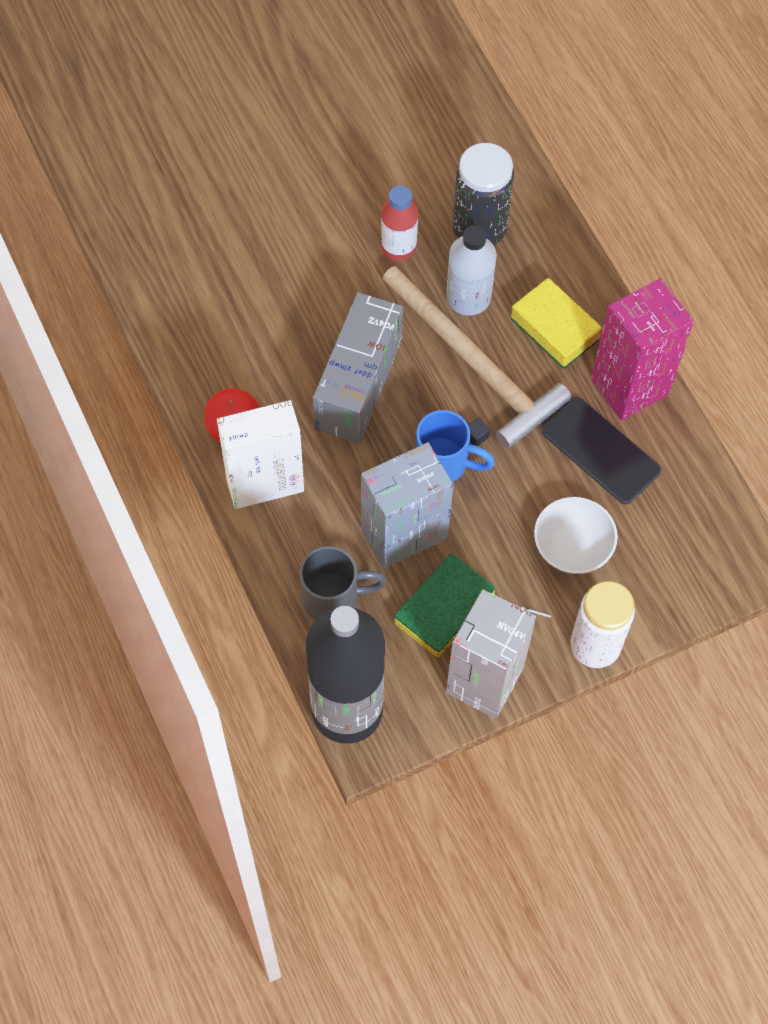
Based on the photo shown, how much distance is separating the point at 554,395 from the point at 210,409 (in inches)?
17.67

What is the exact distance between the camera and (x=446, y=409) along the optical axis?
2.385m

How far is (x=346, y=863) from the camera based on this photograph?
2.988m

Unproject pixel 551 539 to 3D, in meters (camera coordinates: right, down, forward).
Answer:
(0.214, 0.035, 2.305)

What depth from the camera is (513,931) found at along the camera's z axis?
294.5 centimetres

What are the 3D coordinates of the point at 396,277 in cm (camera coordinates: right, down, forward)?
(1.7, -31.6, 243.8)

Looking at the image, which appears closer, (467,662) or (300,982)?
(467,662)

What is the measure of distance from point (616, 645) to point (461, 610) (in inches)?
7.88

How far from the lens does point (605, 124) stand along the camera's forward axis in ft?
11.814

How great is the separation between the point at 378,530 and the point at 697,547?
0.418m

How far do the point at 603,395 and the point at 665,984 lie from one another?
106.6 centimetres

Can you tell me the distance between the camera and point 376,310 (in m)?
2.341

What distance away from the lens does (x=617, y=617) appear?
6.935 ft

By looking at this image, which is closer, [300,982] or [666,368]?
[666,368]

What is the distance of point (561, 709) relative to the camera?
10.172 ft

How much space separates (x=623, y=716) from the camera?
3.096 m

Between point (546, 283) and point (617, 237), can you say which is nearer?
point (546, 283)
